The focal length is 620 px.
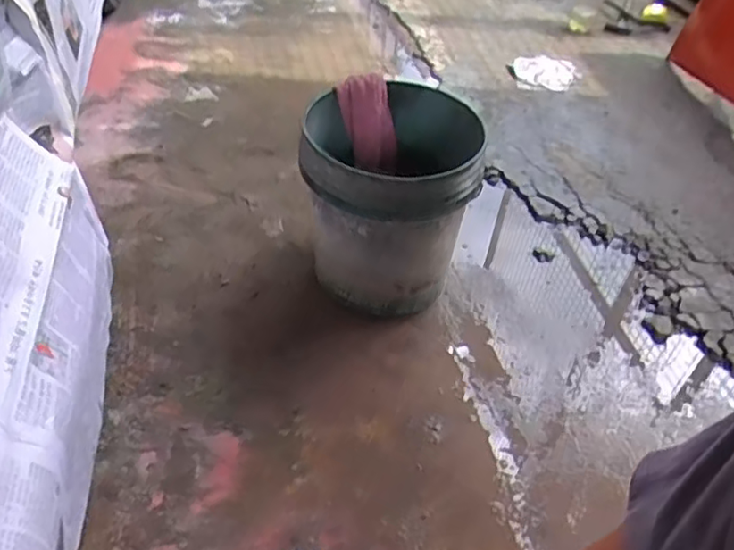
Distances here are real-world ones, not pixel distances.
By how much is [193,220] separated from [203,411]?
484mm

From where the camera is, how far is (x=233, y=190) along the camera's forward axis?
139.0 centimetres

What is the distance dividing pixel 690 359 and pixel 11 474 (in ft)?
3.62

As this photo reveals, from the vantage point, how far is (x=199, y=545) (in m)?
0.83

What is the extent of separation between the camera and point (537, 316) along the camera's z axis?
1198 millimetres

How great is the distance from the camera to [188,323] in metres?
1.11

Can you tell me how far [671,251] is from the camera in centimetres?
138.5

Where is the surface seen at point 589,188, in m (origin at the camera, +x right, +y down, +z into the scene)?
(0.570, -0.220, 1.575)

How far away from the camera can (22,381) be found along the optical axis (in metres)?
0.56

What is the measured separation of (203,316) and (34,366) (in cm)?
54.5

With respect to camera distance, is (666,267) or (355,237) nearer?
(355,237)

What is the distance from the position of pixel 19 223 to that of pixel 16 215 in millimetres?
12

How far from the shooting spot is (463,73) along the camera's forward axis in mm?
1885

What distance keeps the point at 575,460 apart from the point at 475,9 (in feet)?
5.64

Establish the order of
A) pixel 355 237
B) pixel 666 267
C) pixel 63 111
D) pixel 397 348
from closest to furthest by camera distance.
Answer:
pixel 63 111 < pixel 355 237 < pixel 397 348 < pixel 666 267

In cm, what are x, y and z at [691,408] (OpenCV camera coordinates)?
(54.9, 22.6, 104.2)

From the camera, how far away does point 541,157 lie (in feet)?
5.35

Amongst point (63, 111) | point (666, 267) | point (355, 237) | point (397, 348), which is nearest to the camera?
point (63, 111)

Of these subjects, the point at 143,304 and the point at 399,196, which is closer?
the point at 399,196

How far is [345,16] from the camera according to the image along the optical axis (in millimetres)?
2001

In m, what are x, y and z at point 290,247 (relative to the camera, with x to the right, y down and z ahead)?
(-0.160, -0.057, 1.293)

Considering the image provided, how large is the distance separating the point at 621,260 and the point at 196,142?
1056mm

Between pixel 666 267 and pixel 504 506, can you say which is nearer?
pixel 504 506
